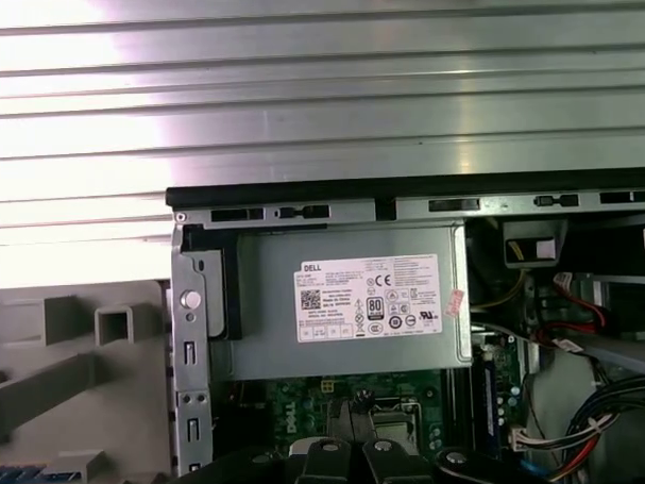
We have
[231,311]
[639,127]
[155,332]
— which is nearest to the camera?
[231,311]

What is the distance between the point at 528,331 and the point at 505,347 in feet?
0.079

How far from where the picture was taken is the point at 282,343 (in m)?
0.222

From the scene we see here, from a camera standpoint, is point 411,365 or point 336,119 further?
point 336,119

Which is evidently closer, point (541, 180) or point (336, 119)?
point (541, 180)

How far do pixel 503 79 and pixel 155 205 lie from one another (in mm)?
343

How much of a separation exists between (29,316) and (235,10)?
0.333m

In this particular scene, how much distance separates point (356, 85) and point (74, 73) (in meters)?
0.260

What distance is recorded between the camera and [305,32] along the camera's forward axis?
393 mm

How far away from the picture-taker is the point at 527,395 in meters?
0.370

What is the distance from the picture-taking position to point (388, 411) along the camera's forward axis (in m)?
0.358

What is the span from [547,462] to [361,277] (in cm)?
26.2

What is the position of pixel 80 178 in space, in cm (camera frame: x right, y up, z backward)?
(-22.1, 5.8, -38.2)

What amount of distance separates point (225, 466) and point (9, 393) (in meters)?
0.245

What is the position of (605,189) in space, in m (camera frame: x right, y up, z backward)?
(0.150, 0.028, -0.221)

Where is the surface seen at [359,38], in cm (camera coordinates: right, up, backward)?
(3.4, 18.9, -39.4)

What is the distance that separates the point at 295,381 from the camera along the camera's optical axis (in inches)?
14.19

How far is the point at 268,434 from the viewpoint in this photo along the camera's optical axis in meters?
0.289

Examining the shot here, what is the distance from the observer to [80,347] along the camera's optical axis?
1.204ft

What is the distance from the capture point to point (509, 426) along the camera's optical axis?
1.149ft

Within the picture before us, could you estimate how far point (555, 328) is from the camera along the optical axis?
1.070 ft

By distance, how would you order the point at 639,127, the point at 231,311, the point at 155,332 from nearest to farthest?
the point at 231,311
the point at 155,332
the point at 639,127

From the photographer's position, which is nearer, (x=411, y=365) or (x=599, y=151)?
(x=411, y=365)
